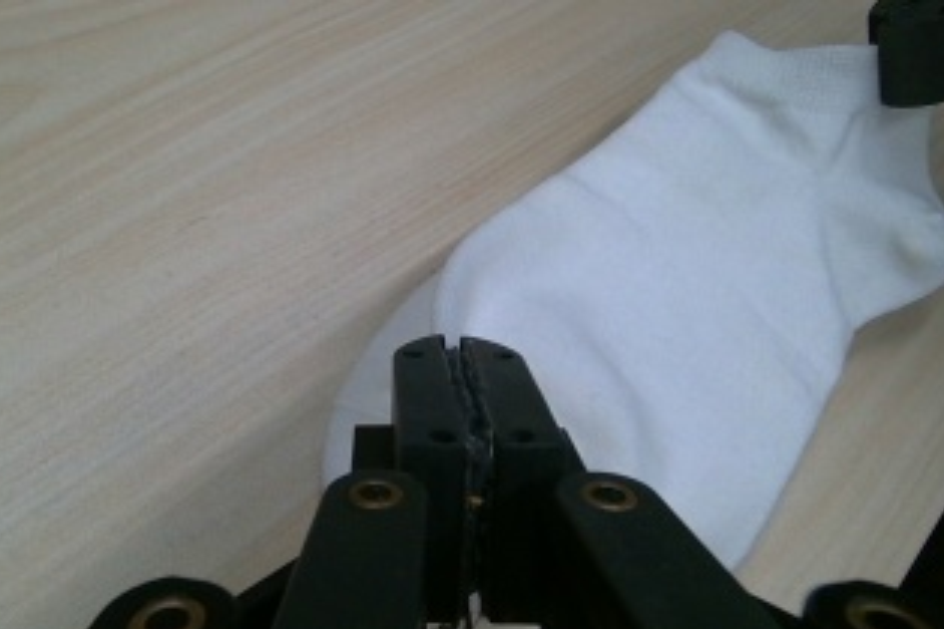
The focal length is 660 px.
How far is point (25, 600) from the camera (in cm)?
12.2
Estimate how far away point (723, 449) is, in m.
0.13
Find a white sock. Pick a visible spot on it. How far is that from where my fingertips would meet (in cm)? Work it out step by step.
Where the fingertips would meet: pixel (452, 404), depth ~ 11.4 cm
White sock: pixel (680, 275), depth ~ 14.8 cm
Ahead = object depth - fingertip depth = 14.8 - 11.4 = 3.4 cm
Right of the fingertips ~ 5.5 cm
Down from the fingertips ~ -2.7 cm
Distance = sqrt(ahead**2 + right**2 + down**2) = sqrt(3.4**2 + 5.5**2 + (-2.7)**2) = 7.0 cm
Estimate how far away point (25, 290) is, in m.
0.15
